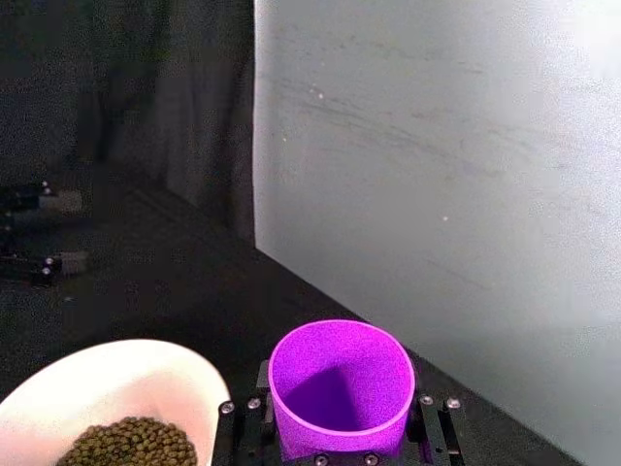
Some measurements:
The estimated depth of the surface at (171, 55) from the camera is 78.2 cm.
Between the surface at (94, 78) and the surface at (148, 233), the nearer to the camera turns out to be the surface at (148, 233).
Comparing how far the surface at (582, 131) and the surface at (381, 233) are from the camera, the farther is the surface at (381, 233).
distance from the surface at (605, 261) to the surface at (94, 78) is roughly 91.5 cm
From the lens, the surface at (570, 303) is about 56.7 cm away.
